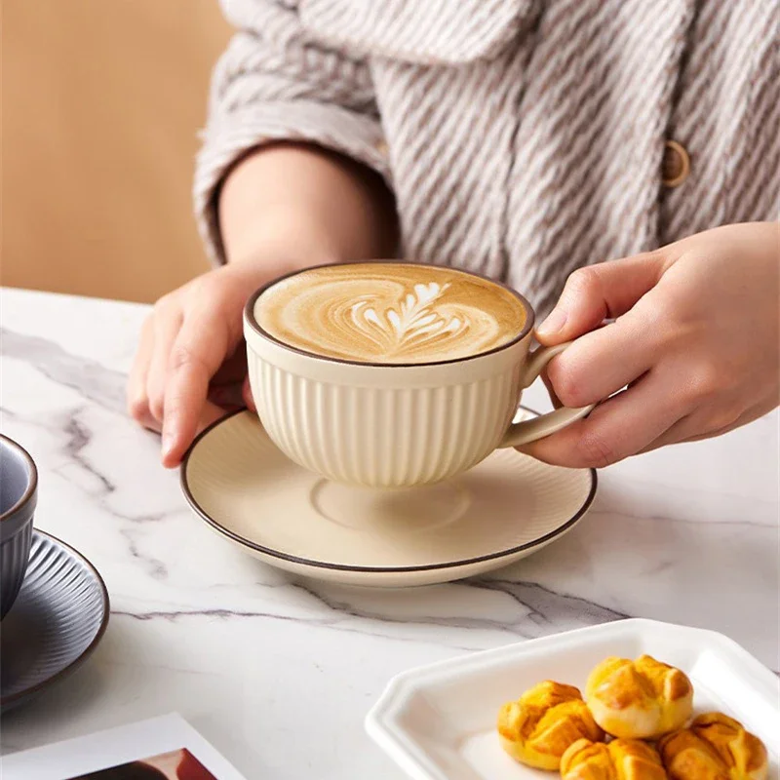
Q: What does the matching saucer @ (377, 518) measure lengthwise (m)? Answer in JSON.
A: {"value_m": 0.146}
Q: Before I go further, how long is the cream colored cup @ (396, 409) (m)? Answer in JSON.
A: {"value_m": 0.116}
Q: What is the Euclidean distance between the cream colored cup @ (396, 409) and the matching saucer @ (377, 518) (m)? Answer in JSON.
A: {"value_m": 0.063}
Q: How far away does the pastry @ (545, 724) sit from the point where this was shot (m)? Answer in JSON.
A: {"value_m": 0.494}
